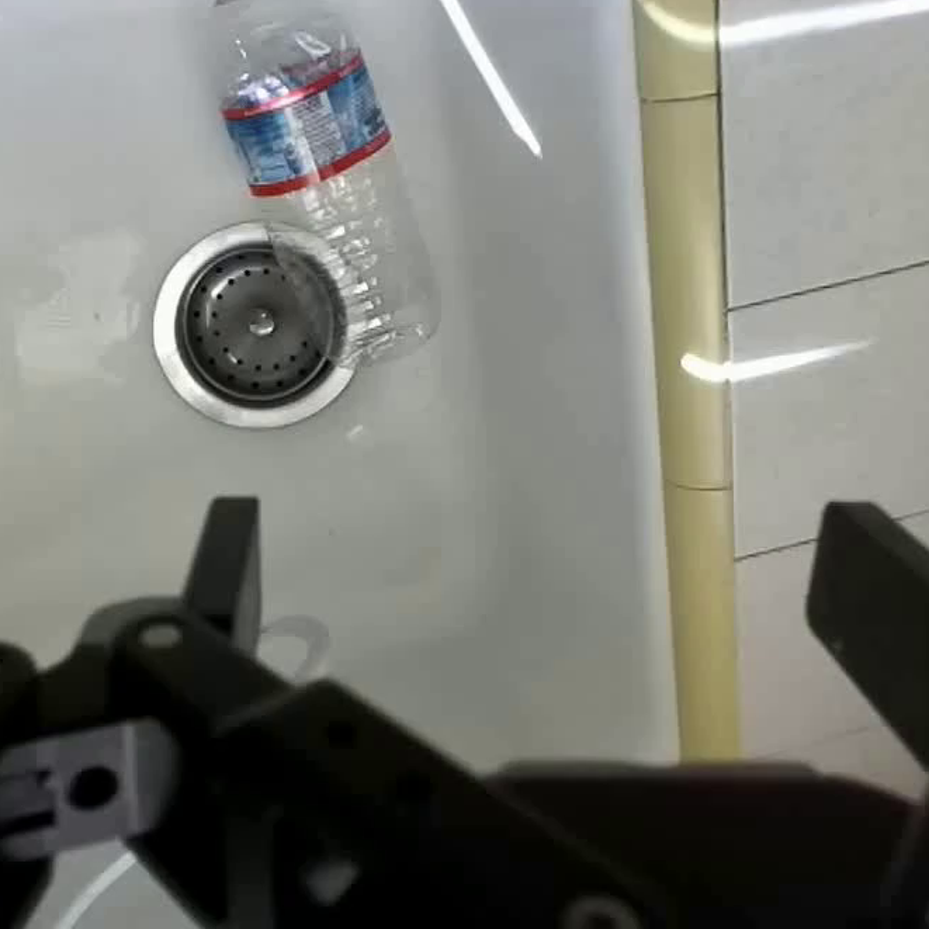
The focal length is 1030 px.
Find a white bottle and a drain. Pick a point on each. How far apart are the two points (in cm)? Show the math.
White bottle: pixel (307, 125), depth ≈ 43.2 cm
Drain: pixel (250, 333), depth ≈ 49.4 cm
Offset across the image ≈ 8.7 cm
Depth offset = 49.4 - 43.2 = 6.2 cm
Straight-line distance = √(offset across the image² + depth offset²) = √(8.7² + 6.2²) = 10.7 cm
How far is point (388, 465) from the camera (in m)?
0.537
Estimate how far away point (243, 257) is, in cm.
48.2
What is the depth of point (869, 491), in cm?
48.9
